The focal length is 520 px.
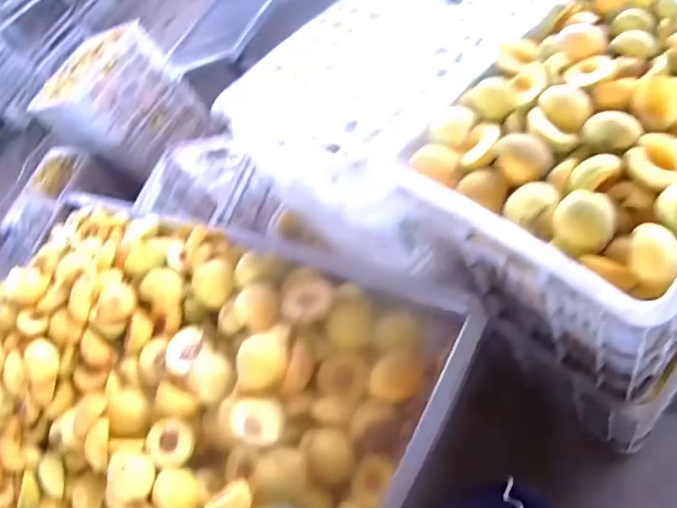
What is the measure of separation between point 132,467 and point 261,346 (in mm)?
215

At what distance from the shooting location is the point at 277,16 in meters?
2.022

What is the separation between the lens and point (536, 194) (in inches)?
17.63

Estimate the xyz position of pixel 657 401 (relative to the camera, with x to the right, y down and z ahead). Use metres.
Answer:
(0.398, 0.174, 0.533)

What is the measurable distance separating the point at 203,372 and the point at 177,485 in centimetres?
14.1

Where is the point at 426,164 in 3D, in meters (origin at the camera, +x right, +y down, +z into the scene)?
(0.091, -0.096, 0.534)

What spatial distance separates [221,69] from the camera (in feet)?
6.113

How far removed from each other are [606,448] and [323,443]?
1.769ft

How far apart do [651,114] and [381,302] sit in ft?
1.249

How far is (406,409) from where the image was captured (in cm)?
54.5

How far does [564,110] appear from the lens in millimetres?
494

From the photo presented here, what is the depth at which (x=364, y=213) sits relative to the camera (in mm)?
673

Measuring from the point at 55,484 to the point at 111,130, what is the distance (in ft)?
4.040

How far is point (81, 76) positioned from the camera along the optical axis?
1476 mm

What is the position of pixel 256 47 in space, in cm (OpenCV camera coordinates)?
(-35.6, -86.4, 200.2)

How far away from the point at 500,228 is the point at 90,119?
147.0 cm

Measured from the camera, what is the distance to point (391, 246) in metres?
0.731

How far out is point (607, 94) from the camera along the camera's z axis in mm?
482
